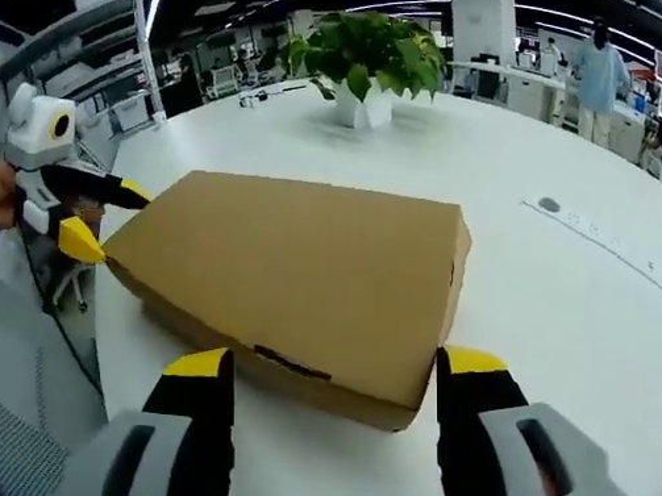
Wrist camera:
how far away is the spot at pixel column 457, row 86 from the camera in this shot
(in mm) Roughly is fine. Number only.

3648

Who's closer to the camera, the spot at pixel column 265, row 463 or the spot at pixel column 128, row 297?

spot at pixel column 265, row 463

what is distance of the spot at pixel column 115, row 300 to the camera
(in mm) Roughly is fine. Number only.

274

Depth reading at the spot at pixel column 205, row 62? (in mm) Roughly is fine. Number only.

4611

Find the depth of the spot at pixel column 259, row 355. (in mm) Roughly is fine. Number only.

121

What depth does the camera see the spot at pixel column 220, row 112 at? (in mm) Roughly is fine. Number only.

1035

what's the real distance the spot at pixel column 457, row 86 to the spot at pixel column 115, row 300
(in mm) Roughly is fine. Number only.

4928

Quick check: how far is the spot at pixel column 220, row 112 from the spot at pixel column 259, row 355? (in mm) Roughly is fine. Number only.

1200

